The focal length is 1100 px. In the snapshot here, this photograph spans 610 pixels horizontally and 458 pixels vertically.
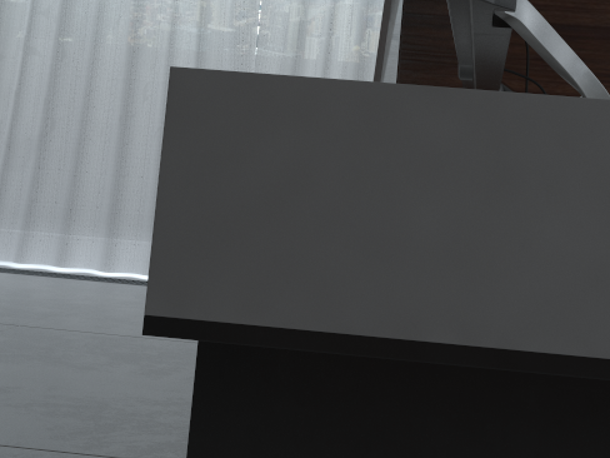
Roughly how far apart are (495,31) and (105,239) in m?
3.10

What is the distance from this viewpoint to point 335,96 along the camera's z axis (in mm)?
828

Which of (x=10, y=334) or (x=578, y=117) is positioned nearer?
(x=578, y=117)

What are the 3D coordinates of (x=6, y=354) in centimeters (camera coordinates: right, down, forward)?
(-62, 25, 243)

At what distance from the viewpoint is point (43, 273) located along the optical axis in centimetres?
400

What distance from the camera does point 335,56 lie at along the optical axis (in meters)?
3.95

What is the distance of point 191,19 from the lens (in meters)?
4.05

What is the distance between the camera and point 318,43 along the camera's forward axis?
3.98 meters

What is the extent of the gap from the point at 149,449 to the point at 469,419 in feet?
2.80

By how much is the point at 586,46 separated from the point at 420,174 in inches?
57.9

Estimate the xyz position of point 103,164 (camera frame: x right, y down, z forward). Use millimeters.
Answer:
(-736, -240, 4127)

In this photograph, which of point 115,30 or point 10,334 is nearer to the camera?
point 10,334

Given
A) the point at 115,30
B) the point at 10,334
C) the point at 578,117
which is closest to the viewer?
the point at 578,117

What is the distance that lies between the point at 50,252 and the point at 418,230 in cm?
347

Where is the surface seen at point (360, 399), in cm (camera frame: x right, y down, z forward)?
(5, 15, 101)

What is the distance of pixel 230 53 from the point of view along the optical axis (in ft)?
13.1

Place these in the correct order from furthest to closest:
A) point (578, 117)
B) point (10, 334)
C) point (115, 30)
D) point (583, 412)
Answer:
point (115, 30) → point (10, 334) → point (583, 412) → point (578, 117)

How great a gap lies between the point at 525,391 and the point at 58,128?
3.35 m

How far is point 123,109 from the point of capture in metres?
4.04

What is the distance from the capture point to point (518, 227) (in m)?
0.81

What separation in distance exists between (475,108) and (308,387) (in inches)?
13.0

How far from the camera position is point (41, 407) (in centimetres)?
198

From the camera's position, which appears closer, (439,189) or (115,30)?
(439,189)
